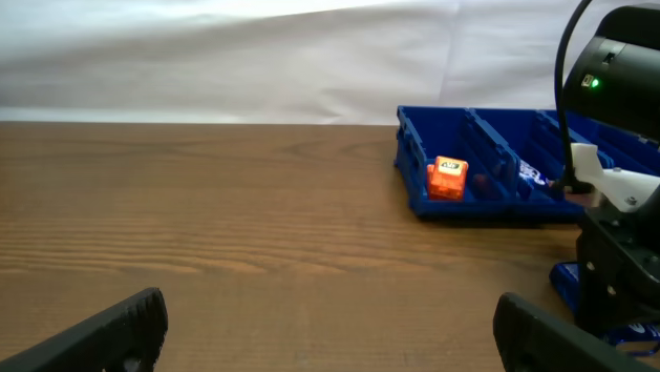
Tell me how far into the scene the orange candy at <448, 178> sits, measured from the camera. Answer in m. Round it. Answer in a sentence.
It's about 0.39m away.
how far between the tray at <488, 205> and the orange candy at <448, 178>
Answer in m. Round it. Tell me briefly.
Around 0.05m, point to point.
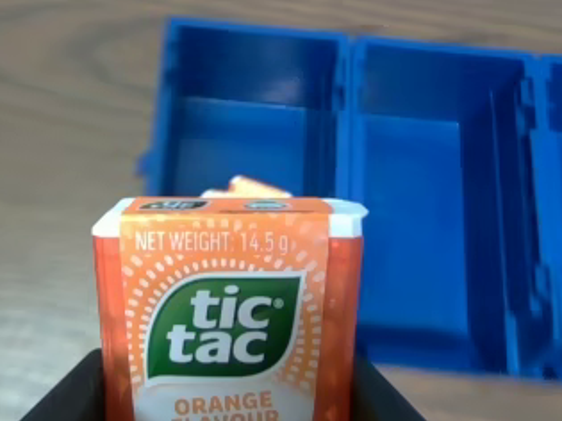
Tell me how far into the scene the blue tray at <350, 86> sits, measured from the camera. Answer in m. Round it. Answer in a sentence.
It's about 0.30m away.
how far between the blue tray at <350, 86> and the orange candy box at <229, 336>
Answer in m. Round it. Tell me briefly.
Around 0.24m, point to point.
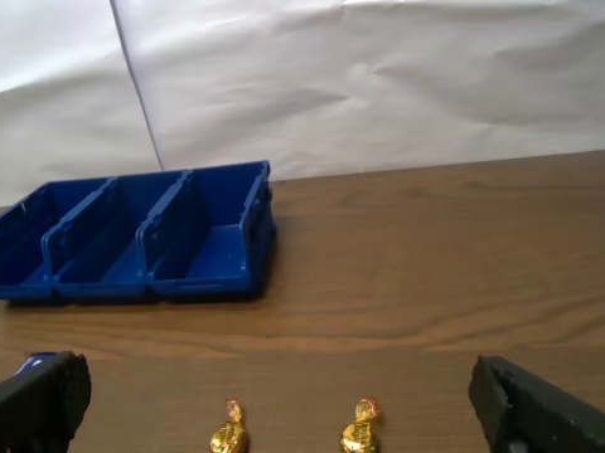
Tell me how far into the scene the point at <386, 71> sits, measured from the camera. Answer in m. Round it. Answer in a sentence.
It's about 0.53m away.
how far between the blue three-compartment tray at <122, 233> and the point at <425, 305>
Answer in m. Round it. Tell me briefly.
Around 0.35m, point to point.
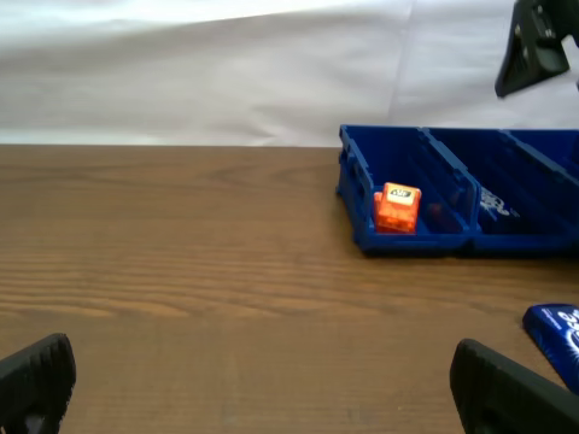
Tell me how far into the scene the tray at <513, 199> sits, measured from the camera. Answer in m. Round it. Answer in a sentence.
It's about 0.46m away.
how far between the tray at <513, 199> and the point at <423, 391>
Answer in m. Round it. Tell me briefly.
Around 0.28m, point to point.
